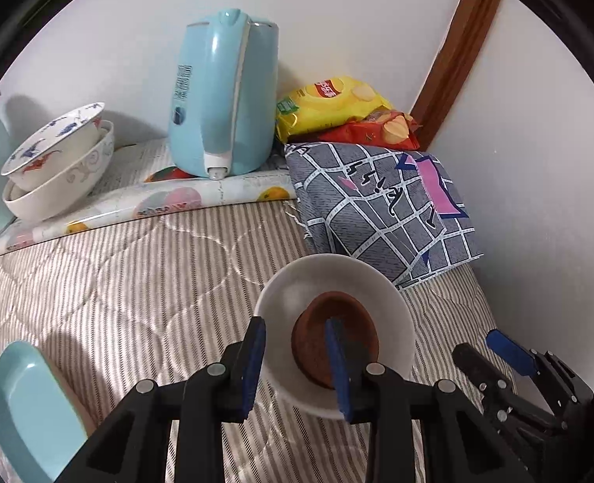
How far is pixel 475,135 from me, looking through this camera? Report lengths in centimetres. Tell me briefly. Relative to the camera, pixel 475,135 sits at a depth of 36.0 centimetres.
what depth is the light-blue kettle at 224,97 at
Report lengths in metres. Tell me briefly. The distance from the camera to the light-blue kettle at 224,97 is 0.164 metres.
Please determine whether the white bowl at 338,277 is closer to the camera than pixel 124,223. yes
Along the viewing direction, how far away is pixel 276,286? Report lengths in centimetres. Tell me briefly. Looking through the camera, pixel 276,286 is about 16.6 centimetres away.
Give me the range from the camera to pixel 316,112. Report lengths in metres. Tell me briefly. Seen from the camera, pixel 316,112 lies at a depth of 0.311 metres.
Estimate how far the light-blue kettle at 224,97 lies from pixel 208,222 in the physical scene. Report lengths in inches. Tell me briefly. The segment joining pixel 208,222 and the light-blue kettle at 224,97 has a length of 5.4 inches.
